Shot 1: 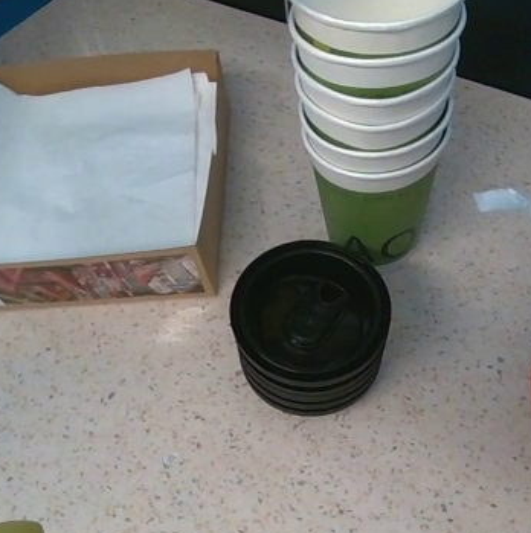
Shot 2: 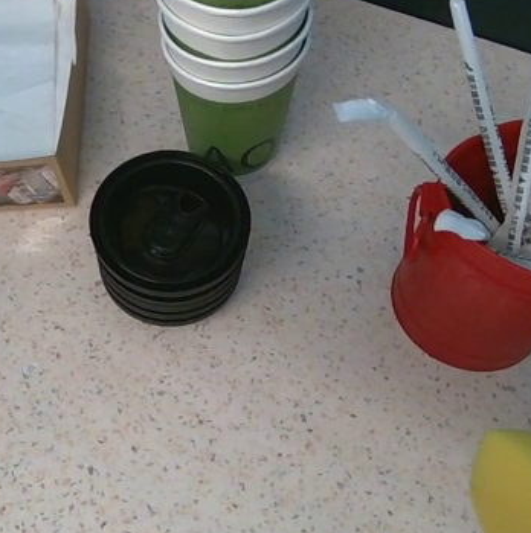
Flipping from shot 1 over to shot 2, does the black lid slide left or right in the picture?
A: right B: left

B

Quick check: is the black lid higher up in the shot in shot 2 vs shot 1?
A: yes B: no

A

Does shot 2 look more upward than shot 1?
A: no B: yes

A

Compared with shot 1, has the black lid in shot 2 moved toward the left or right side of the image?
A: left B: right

A

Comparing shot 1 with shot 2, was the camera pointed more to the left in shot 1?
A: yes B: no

A

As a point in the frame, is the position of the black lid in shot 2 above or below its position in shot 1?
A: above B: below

A

